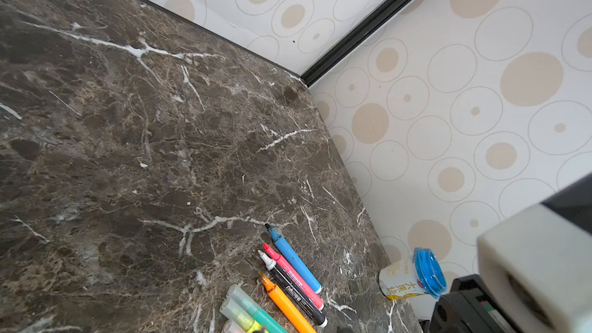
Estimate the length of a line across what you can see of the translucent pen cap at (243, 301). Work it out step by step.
Actual size ≈ 3.8 cm
Opposite edges: (229, 287), (255, 312)
Apparent size = √((255 − 229)² + (312 − 287)²) = 36 px
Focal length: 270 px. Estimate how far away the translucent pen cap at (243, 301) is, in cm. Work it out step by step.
Distance from the camera = focal length × actual size / apparent size = 270 × 3.8 / 36 = 28.5 cm
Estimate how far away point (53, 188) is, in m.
0.209
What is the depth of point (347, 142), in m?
0.804
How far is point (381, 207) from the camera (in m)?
0.773
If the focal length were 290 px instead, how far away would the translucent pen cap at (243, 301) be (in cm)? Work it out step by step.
Distance from the camera = focal length × actual size / apparent size = 290 × 3.8 / 36 = 30.6 cm
